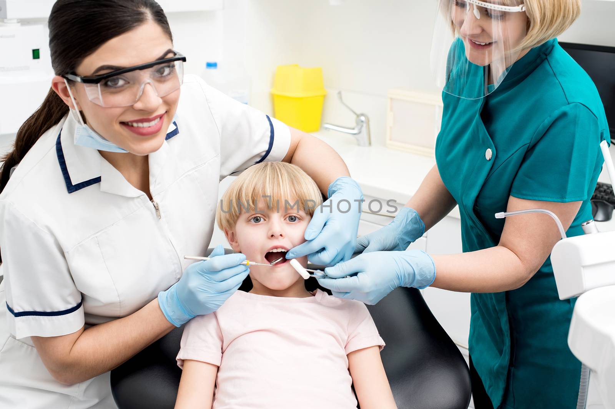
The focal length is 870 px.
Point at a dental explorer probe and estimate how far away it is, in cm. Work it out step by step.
Location: (241, 263)
Opposite edges: (184, 257), (280, 260)
Apparent size = sqrt((280 - 184)^2 + (260 - 257)^2) = 96 px
Real size: about 14.1 cm
Depth = focal length * real size / apparent size = 870 * 14.1 / 96 = 127.8 cm
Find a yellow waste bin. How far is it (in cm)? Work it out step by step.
Location: (299, 96)
Opposite edges: (292, 64), (306, 131)
Apparent size = sqrt((306 - 292)^2 + (131 - 64)^2) = 68 px
Real size: about 18.9 cm
Depth = focal length * real size / apparent size = 870 * 18.9 / 68 = 241.8 cm
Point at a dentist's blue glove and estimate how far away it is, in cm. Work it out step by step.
Location: (379, 274)
Opposite edges: (320, 284), (435, 265)
Apparent size = sqrt((435 - 320)^2 + (284 - 265)^2) = 117 px
Real size: about 17.0 cm
Depth = focal length * real size / apparent size = 870 * 17.0 / 117 = 126.4 cm
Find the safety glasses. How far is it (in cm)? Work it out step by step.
Location: (133, 81)
Opposite edges: (64, 78), (183, 72)
Apparent size = sqrt((183 - 64)^2 + (78 - 72)^2) = 119 px
Real size: about 15.7 cm
Depth = focal length * real size / apparent size = 870 * 15.7 / 119 = 114.8 cm
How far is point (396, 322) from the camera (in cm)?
136.8
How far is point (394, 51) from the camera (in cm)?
226.0
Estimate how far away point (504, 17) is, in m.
1.164
